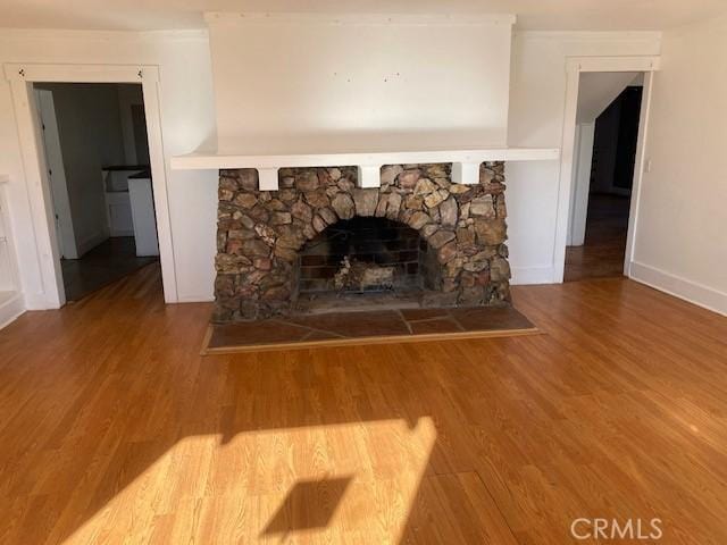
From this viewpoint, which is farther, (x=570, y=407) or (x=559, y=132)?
(x=559, y=132)

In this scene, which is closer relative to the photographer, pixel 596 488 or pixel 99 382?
pixel 596 488

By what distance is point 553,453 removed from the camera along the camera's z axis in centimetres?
233

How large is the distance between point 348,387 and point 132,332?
1.85 m

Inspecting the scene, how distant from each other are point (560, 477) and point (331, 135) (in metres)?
2.73

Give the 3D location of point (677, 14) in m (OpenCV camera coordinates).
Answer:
(2.27, -1.87, 3.80)

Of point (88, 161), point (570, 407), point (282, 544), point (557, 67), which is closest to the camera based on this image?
point (282, 544)

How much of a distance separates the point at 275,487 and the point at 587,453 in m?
1.36

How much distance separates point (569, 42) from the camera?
4.43m

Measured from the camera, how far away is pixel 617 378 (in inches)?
119

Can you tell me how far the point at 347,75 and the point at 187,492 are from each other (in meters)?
2.90

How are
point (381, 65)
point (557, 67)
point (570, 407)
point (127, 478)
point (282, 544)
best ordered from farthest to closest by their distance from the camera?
point (557, 67) > point (381, 65) > point (570, 407) > point (127, 478) > point (282, 544)

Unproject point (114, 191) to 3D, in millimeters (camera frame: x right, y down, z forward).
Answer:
(-3387, -1103, 7148)

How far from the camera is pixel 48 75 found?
13.0ft

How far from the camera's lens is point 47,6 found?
3201mm

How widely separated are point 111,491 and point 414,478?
4.02ft

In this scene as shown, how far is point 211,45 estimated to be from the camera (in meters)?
3.63

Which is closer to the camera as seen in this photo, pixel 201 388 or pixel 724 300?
pixel 201 388

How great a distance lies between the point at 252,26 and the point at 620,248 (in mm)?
4911

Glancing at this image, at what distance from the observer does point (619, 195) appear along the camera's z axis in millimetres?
10594

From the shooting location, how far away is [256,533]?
6.23 feet

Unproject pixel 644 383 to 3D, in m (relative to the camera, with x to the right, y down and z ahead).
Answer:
(1.58, 0.62, 2.95)

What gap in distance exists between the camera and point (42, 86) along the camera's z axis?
5.56 meters
